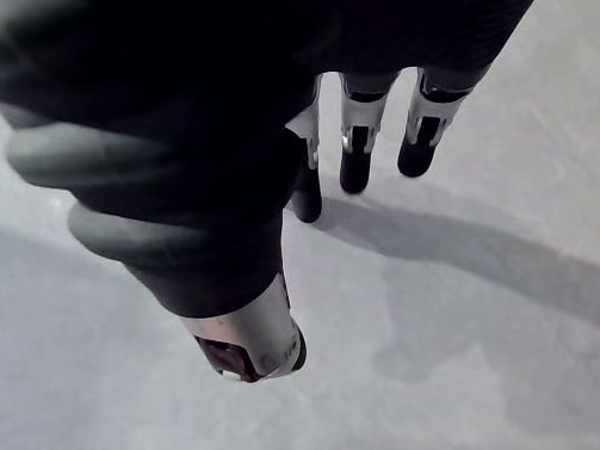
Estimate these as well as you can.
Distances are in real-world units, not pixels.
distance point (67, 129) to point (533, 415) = 209 millimeters
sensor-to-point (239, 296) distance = 66 millimeters
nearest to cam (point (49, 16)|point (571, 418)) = point (49, 16)
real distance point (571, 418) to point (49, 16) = 235 millimeters
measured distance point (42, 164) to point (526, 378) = 200 millimeters
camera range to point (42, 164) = 47 millimeters
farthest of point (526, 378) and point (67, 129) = point (526, 378)
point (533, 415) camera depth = 164 millimeters
